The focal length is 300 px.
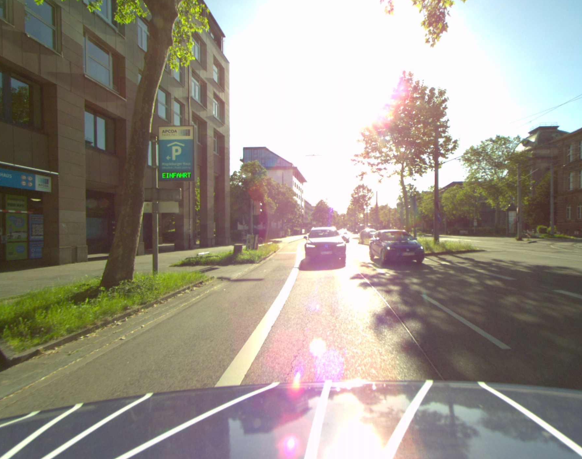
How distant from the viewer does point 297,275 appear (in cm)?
1099

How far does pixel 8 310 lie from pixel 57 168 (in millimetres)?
8899

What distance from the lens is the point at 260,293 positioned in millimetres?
8208

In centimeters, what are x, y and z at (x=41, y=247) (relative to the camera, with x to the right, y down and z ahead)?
(-1166, 87, 1594)

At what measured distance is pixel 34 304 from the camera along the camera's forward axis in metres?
6.92

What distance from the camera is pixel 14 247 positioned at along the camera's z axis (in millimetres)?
14832

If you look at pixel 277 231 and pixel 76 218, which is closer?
pixel 76 218

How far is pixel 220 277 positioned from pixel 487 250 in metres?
15.8

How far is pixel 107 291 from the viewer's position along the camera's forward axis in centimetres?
679

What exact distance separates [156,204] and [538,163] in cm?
8684

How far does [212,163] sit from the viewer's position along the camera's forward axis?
88.8ft

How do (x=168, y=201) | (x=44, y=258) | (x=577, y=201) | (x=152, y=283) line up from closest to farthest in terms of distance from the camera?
(x=152, y=283)
(x=168, y=201)
(x=44, y=258)
(x=577, y=201)

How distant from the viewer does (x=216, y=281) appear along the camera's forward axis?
10274 mm

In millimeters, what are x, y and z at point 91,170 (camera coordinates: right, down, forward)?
(-9130, -2736, 15388)

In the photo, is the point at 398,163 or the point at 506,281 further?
the point at 398,163

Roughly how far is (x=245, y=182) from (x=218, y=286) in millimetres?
31563

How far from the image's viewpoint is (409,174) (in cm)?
2609

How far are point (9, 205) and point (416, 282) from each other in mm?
17080

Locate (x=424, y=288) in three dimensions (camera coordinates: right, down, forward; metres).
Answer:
(3.67, 1.60, 7.67)

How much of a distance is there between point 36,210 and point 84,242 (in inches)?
128

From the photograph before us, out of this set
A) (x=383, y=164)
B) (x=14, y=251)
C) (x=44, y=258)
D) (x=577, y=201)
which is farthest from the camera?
(x=577, y=201)

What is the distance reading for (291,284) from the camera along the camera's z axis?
942cm

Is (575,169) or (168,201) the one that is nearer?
(168,201)
